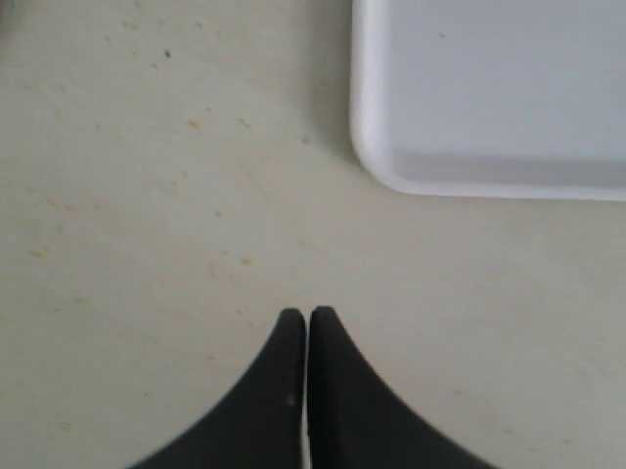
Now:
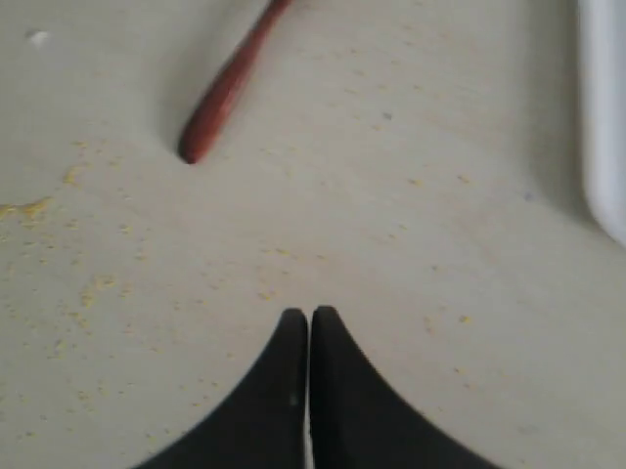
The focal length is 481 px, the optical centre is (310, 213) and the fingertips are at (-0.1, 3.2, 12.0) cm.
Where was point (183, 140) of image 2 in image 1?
out of view
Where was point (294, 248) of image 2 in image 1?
[68, 198]
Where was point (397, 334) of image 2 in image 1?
[182, 283]
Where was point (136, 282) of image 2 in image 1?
out of view
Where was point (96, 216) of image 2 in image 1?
out of view
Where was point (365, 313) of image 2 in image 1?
[149, 264]
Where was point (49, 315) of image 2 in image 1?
out of view
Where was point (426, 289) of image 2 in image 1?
[210, 235]
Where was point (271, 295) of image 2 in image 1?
[45, 253]
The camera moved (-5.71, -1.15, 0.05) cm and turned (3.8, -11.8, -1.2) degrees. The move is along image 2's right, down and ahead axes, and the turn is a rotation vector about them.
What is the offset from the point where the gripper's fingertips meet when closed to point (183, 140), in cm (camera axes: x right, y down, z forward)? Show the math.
Match in image 1: out of view, so can't triangulate
Estimated depth ≈ 25.2 cm
Right of the camera = (x − centre x) × depth / focal length = (183 − 310) × 25.2 / 481 = -6.7 cm
Down from the camera = (y − centre y) × depth / focal length = (140 − 213) × 25.2 / 481 = -3.8 cm
Offset = (right, down, depth) − fingertips = (-6.7, -3.8, 25.2) − (-0.1, 3.2, 12.0) = (-6.6, -7.0, 13.2) cm
Between the fingers? no
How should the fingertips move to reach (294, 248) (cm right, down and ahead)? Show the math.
Match in image 1: (68, 198)
Lens distortion: small
Without the rotation = (68, 198) rotated by (-3.8, 11.8, 1.2) degrees = (182, 226)
Shift in x = 182 − 294 = -112 px
Pixels from centre = 182 − 310 = -128 px
Depth = (focal length × move right − pixels from centre × move ahead) / shift = (481 × (-5.71) − (-128) × 0.05) / (-112) = (-2746.51 − (-6.4)) / (-112) = -2740.11 / (-112) = 24.5 cm
Right of the camera = (x − centre x) × depth / focal length = (294 − 310) × 24.5 / 481 = -0.8 cm
Down from the camera = (y − centre y) × depth / focal length = (248 − 213) × 24.5 / 481 = 1.8 cm
Offset = (right, down, depth) − fingertips = (-0.8, 1.8, 24.5) − (-0.1, 3.2, 12.0) = (-0.7, -1.4, 12.5) cm
Between the fingers? no
